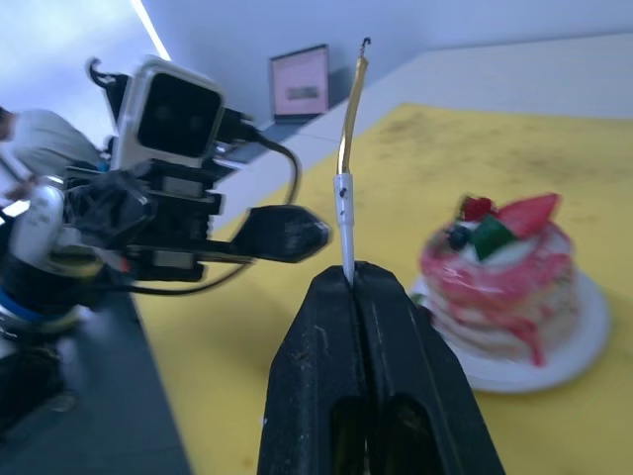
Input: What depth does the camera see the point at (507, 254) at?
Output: It's about 8 inches away.
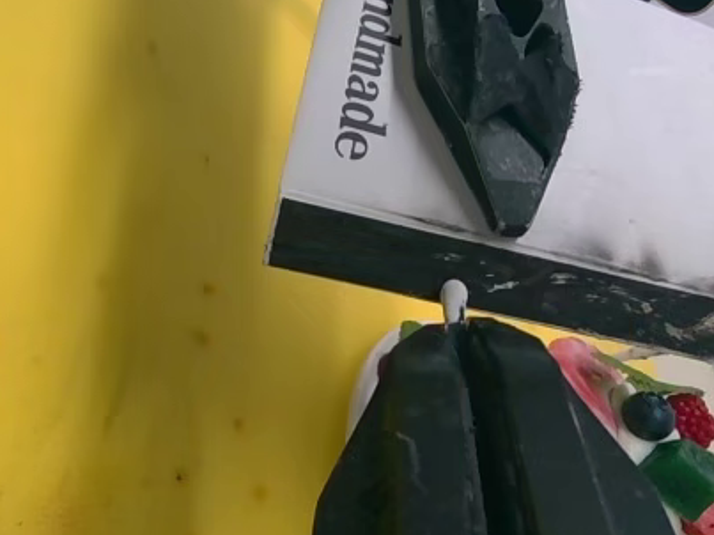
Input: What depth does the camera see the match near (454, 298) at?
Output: It's about 4 inches away.
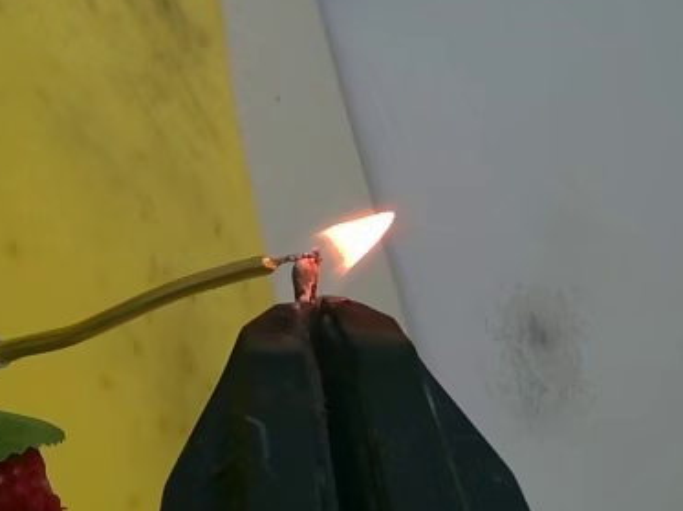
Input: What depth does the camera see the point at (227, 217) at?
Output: It's about 16 inches away.
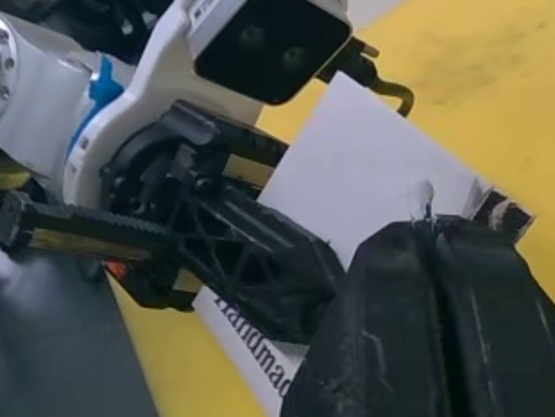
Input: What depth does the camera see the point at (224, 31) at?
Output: It's about 8 inches away.
